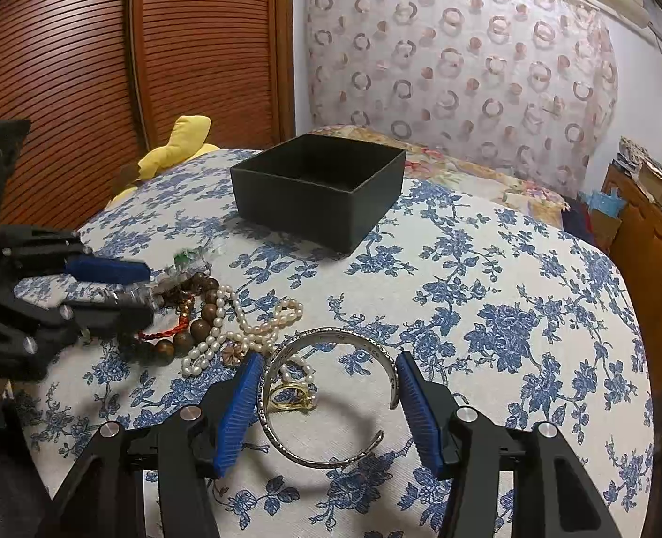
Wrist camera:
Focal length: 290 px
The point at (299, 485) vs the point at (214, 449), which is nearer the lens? point at (214, 449)
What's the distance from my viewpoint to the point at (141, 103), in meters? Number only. 0.663
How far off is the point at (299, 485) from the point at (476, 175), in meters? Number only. 1.299
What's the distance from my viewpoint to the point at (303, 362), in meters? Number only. 0.159
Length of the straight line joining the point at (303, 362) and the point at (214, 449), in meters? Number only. 0.097
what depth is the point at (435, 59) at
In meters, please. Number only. 1.493
